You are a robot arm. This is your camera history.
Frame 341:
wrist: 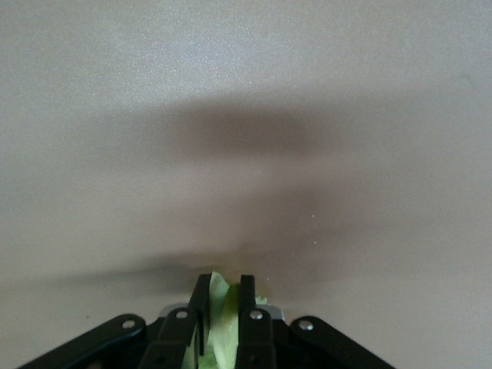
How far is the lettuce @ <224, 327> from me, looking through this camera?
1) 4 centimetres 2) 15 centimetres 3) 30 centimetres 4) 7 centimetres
2
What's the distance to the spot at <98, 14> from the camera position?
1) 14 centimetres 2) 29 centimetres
1
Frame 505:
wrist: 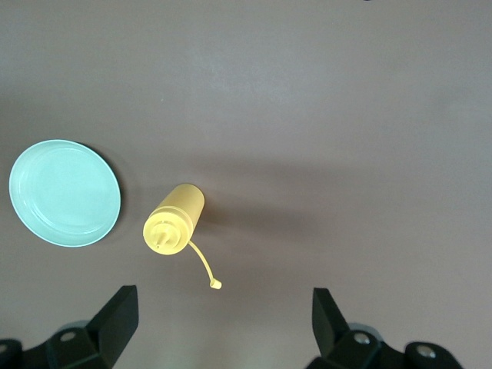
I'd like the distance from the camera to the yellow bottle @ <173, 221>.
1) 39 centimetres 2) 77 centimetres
1
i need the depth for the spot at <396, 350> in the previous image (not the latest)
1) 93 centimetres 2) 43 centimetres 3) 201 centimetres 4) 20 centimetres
4
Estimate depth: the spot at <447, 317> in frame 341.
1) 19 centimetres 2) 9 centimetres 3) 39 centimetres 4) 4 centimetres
1
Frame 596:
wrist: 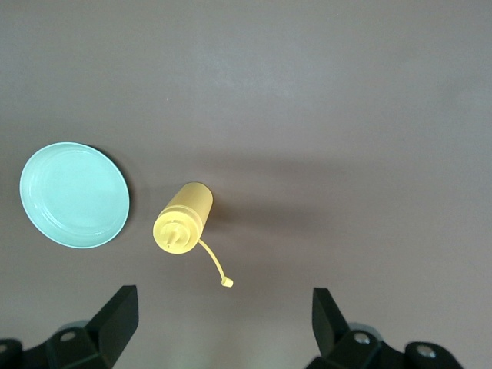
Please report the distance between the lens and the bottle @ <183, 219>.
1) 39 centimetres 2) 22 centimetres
1
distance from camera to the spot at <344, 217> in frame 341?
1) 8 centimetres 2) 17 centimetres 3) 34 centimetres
2
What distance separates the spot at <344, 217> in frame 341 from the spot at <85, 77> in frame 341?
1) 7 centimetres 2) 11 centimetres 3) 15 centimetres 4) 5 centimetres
3
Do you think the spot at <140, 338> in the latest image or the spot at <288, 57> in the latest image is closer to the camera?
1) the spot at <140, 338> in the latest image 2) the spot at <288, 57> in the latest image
2
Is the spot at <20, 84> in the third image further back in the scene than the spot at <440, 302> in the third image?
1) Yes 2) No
2
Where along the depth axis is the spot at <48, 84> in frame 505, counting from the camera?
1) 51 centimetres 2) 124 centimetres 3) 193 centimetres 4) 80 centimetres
1
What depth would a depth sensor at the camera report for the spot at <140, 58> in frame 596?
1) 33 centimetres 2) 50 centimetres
2
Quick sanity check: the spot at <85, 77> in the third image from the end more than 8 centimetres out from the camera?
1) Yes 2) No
1
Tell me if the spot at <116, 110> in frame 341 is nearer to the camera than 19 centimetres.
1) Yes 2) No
1
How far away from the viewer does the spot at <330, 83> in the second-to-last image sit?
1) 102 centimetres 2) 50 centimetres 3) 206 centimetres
2
